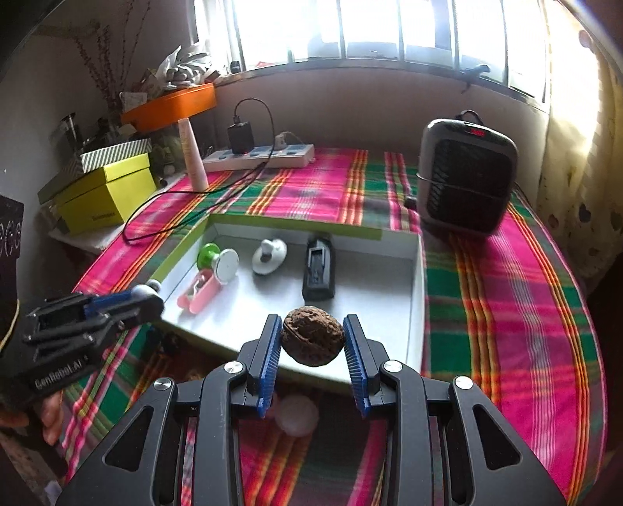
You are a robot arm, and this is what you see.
How far is the white knob at (269, 255) from me, looking through this camera? (Unit: inches) Round it. Say it as you would aloud.
nine inches
distance camera the plaid-covered desk at (506, 296)
(Unit: inches) Round it. Say it as you would aloud.
seven inches
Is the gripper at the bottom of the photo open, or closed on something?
Closed on a brown, wrinkled object
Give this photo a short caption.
Robot gripper at a plaid-covered table
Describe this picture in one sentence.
A black gripper holds a wrinkled brown object that looks like a walnut over a shallow box of small items, on a table with a bright plaid cloth near a window.
So how far away from us is the green-and-white spool at (218, 260) in this picture? (Unit: inches) Round it. Say it as you would aloud.
eight inches
